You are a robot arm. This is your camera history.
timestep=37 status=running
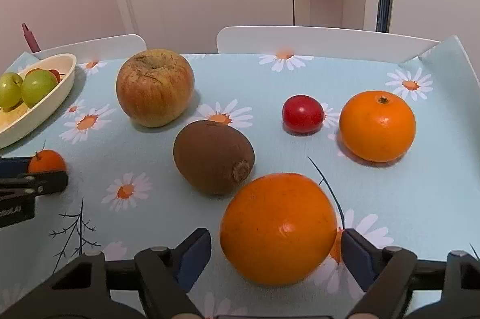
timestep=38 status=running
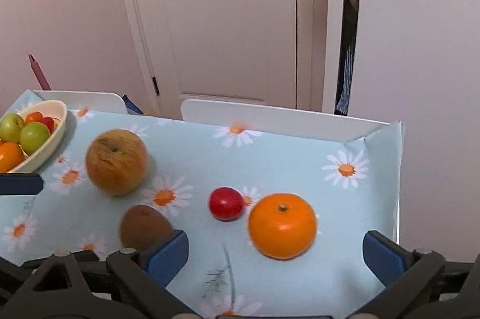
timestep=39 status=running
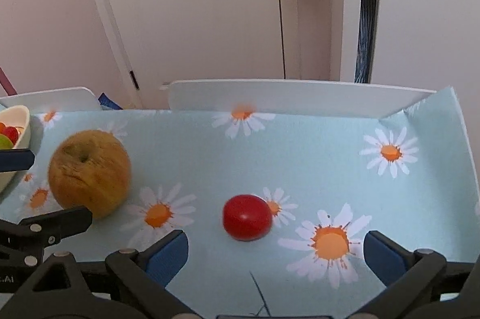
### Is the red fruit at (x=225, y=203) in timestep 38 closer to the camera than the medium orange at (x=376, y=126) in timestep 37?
No.

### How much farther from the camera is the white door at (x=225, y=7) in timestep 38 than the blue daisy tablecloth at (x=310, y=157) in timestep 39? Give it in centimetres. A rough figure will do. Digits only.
87

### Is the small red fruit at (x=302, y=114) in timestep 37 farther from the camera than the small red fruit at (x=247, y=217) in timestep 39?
Yes.

